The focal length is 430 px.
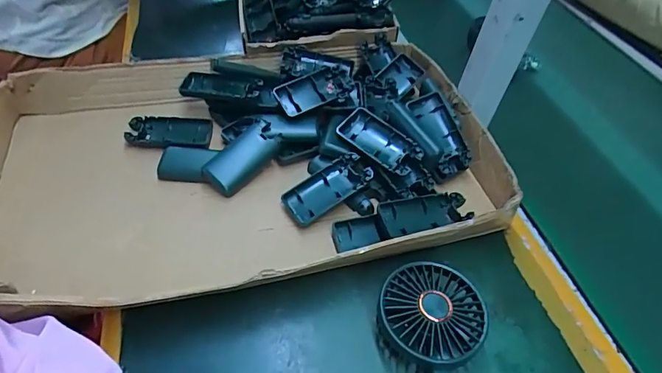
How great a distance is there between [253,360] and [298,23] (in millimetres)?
408

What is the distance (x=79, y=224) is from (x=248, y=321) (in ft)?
0.678

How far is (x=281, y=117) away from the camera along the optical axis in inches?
20.04

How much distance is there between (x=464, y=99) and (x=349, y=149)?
0.152 m

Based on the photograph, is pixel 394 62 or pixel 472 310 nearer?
pixel 472 310

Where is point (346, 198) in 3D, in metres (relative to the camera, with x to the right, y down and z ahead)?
(0.016, 0.013, 0.448)

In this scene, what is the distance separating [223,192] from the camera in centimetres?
45.3

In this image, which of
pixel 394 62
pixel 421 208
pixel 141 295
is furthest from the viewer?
pixel 394 62

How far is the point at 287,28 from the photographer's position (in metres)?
0.569

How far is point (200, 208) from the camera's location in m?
0.456

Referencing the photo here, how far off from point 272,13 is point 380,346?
45.0 centimetres

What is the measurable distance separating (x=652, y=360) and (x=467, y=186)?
499 millimetres

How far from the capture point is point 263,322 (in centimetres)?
37.9

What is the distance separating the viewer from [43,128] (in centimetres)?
50.4

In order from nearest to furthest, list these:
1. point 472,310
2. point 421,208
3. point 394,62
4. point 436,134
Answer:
point 472,310
point 421,208
point 436,134
point 394,62

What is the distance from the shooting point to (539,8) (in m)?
0.424

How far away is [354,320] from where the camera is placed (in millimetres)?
382

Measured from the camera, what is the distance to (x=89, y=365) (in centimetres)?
28.9

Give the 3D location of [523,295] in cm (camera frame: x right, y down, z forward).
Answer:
(18.3, 10.5, 41.4)

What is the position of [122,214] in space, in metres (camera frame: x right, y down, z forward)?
(-0.219, 0.030, 0.454)

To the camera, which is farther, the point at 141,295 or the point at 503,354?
the point at 503,354

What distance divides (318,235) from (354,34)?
11.29 inches
